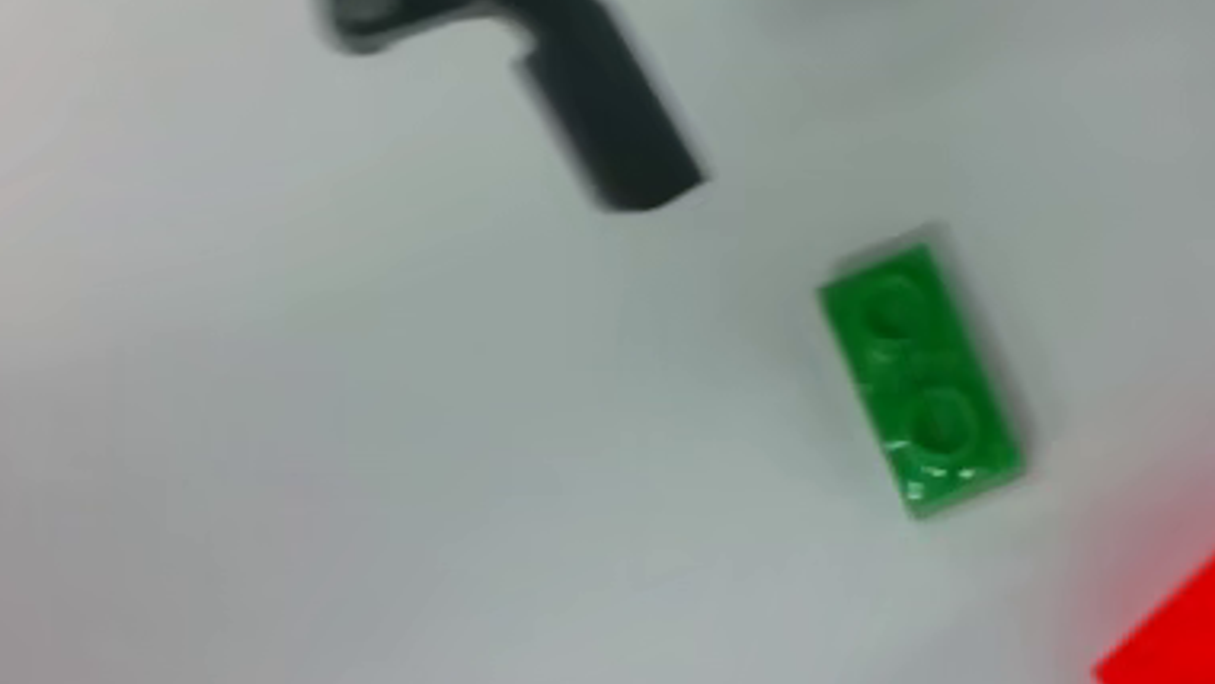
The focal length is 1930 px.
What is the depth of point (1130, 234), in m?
0.252
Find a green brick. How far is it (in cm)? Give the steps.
Pixel: (925, 378)
Opposite edges: (871, 256), (974, 498)
Apparent size = sqrt((974 - 871)^2 + (498 - 256)^2) = 263 px
Real size ≈ 3.3 cm
Depth = focal length * real size / apparent size = 1930 * 3.3 / 263 = 24.2 cm
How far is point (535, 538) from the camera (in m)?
0.257
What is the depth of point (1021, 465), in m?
0.242
